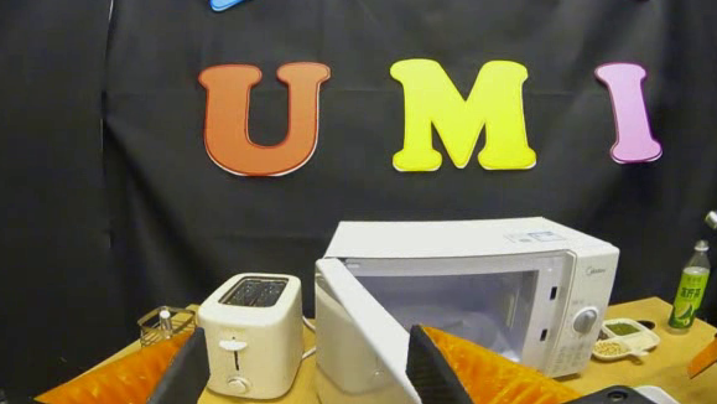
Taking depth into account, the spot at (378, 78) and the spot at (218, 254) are 584 millimeters apart.
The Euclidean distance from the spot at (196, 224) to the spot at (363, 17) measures 675 millimeters.
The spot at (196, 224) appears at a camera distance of 855 millimeters.
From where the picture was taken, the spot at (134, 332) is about 883 millimeters away.
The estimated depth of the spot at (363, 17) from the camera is 835 millimeters.
